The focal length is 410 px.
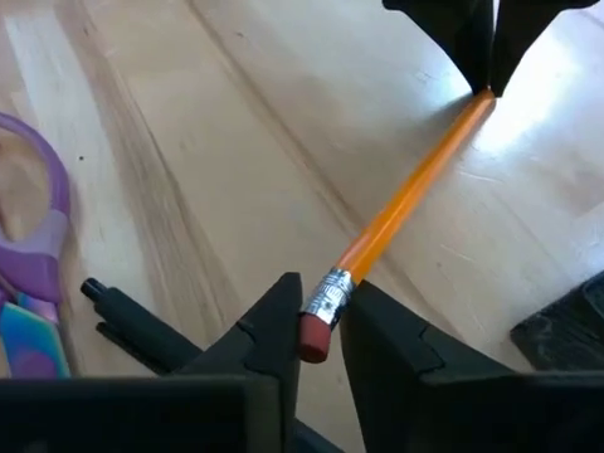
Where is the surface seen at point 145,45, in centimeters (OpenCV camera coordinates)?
(-8.1, -9.4, 20.9)

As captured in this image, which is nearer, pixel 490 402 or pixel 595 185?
pixel 490 402

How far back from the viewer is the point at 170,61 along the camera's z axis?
0.669 ft

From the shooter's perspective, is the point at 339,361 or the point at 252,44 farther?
the point at 252,44

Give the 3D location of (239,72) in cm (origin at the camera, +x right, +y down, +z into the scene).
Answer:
(-3.1, -7.7, 20.3)

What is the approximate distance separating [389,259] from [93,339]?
0.344 feet

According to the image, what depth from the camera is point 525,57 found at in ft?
0.748

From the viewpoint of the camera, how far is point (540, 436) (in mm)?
38

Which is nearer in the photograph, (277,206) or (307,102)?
(277,206)

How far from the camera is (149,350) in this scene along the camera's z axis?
124 mm

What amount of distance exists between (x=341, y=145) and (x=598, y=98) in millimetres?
142

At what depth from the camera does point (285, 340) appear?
68 millimetres

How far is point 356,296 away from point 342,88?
0.459ft

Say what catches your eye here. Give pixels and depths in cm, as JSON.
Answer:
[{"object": "pen", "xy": [127, 321], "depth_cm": 12.7}]

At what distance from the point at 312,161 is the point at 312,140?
13 millimetres

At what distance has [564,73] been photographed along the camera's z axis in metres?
0.223

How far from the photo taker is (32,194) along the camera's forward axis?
0.511 ft

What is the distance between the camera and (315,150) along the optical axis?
7.05 inches
